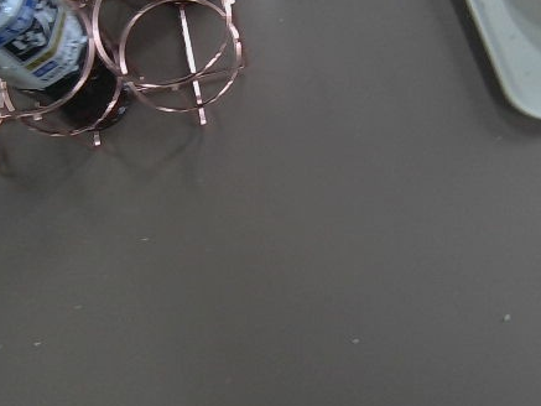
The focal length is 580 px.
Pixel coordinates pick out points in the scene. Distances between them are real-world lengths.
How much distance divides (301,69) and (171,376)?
259 mm

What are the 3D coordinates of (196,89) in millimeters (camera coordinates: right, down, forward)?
(-60, -91, 459)

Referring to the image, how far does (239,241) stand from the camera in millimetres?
448

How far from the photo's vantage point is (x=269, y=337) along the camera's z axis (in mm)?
441

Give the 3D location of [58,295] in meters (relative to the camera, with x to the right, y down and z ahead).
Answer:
(-0.165, 0.072, 0.448)

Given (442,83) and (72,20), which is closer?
(72,20)

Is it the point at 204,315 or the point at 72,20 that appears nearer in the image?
the point at 72,20

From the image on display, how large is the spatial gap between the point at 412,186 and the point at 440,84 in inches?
3.30

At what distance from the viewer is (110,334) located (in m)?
0.445

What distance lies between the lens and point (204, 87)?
459 millimetres

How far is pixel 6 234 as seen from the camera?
454 millimetres

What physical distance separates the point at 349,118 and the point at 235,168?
98 mm

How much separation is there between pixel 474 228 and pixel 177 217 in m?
0.227

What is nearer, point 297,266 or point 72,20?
point 72,20

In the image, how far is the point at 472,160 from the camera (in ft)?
1.472

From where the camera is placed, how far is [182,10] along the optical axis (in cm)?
46.4

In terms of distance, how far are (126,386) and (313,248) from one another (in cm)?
17.6

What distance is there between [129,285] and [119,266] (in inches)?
0.65

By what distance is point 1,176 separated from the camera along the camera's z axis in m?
0.458

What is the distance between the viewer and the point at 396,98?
454 millimetres

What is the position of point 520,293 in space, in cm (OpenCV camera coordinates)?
(18.5, 6.7, 43.9)
